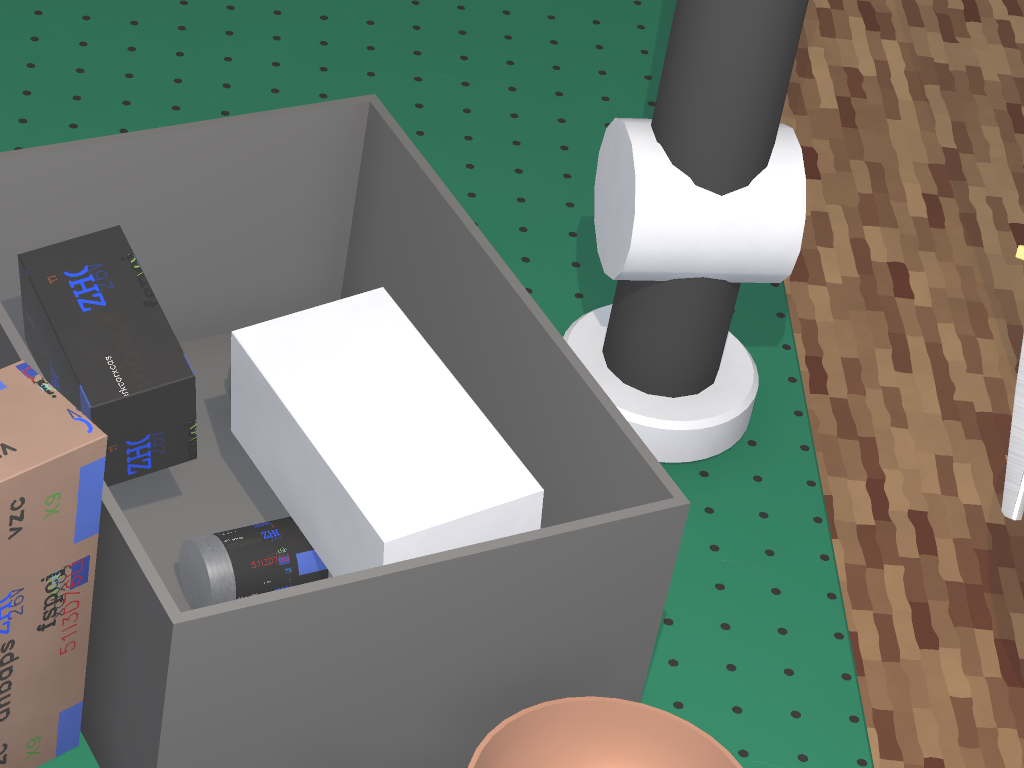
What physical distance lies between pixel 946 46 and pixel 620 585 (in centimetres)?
237.9

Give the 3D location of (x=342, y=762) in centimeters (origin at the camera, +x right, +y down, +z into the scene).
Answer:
(-9.1, 20.4, 163.9)

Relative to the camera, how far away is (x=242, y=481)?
1849 millimetres

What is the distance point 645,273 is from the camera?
185.1 centimetres

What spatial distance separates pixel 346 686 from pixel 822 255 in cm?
198.8

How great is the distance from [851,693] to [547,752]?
8.64 inches

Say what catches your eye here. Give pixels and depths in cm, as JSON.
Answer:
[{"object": "box", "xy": [372, 437], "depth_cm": 170.0}]

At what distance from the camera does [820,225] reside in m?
3.559

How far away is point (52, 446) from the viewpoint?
4.958 feet

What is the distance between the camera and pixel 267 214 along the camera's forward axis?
1910mm

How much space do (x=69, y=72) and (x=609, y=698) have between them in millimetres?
734

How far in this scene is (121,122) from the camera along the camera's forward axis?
6.980ft

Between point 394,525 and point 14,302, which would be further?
point 14,302

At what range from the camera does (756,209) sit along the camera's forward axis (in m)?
1.834

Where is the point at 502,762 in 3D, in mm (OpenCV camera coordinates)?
(-5, 205, 1647)

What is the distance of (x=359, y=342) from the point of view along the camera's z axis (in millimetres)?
1762

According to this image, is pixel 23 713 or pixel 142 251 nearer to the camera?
pixel 23 713

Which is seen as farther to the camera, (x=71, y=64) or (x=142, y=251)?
(x=71, y=64)
